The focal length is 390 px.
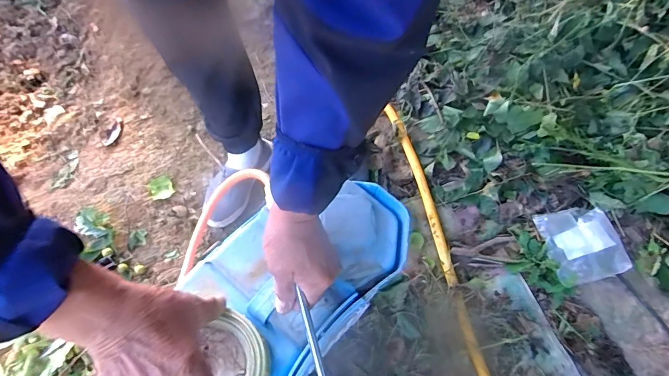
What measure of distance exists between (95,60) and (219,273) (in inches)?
46.87

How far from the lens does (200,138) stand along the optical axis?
43.91 inches

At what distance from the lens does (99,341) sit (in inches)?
12.80

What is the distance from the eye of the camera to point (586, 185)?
0.969m

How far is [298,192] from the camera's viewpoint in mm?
359

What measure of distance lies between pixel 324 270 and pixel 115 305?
0.187 meters

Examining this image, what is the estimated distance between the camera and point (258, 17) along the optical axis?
134.1cm

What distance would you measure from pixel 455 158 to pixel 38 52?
1.477 meters

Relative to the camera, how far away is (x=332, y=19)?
0.896 feet

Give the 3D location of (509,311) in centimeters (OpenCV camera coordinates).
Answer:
(41.0, 28.8, 87.6)

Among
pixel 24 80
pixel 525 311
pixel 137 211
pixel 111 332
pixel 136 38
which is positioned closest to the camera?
pixel 111 332

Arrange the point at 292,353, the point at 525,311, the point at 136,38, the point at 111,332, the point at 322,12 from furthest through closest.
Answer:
the point at 136,38
the point at 525,311
the point at 292,353
the point at 111,332
the point at 322,12

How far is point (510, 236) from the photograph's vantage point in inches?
38.02

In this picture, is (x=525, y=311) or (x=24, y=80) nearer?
(x=525, y=311)

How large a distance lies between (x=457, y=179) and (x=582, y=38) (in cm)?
56.6

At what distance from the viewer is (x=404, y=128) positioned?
43.29 inches

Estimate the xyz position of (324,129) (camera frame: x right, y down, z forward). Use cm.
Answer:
(-0.7, -4.9, 33.1)

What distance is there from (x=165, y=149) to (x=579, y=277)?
111.1cm

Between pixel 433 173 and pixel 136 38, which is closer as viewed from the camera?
pixel 433 173

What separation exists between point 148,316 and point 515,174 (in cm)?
92.8

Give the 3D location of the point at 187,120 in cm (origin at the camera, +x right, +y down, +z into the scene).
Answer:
(-41.4, -19.2, 114.6)

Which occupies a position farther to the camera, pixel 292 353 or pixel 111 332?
pixel 292 353

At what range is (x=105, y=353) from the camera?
328mm
